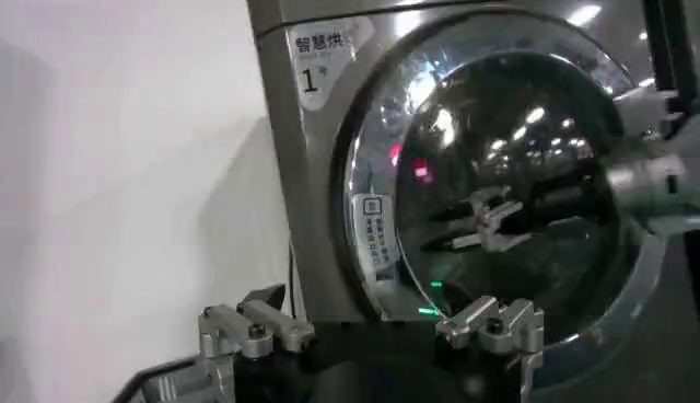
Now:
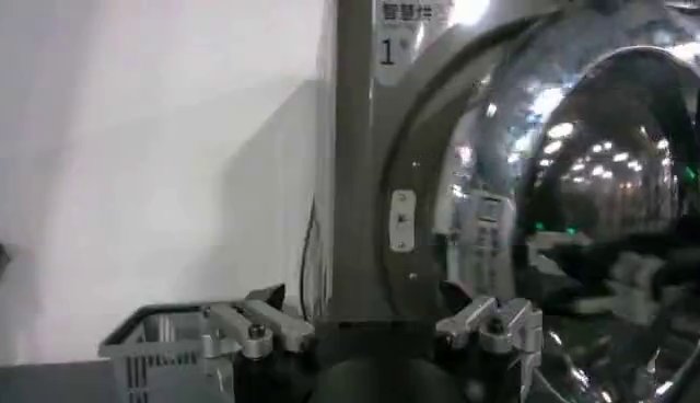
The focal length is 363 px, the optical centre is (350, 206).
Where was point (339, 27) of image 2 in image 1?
[262, 68]
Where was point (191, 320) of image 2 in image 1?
[191, 373]
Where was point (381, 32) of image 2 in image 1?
[299, 64]
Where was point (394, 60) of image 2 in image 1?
[317, 87]
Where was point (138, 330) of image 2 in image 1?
[137, 395]
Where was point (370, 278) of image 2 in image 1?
[339, 290]
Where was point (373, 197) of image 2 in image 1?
[325, 214]
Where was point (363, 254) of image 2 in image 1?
[328, 268]
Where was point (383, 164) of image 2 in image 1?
[327, 182]
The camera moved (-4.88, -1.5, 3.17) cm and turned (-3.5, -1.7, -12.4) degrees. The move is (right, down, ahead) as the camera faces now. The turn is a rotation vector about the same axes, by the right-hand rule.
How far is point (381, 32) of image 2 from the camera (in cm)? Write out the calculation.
Same point in image 1: (299, 64)
Lens distortion: small
With the camera's turn undone = (299, 64) rotated by (3.5, 1.7, 12.4) degrees = (343, 32)
Disparity in x = 343 − 381 = -38 px
Pixels from centre = 343 − 350 = -7 px
Depth = (focal length × move right − pixels from centre × move ahead) / disparity = (363 × (-4.88) − (-7) × 3.17) / (-38) = (-1771.44 − (-22.19)) / (-38) = -1749.25 / (-38) = 46.0 cm
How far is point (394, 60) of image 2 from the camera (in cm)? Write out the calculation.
Same point in image 1: (317, 87)
Lens distortion: small
With the camera's turn undone = (317, 87) rotated by (3.5, 1.7, 12.4) degrees = (356, 59)
Disparity in x = 356 − 394 = -38 px
Pixels from centre = 356 − 350 = 6 px
Depth = (focal length × move right − pixels from centre × move ahead) / disparity = (363 × (-4.88) − 6 × 3.17) / (-38) = (-1771.44 − 19.02) / (-38) = -1790.46 / (-38) = 47.1 cm
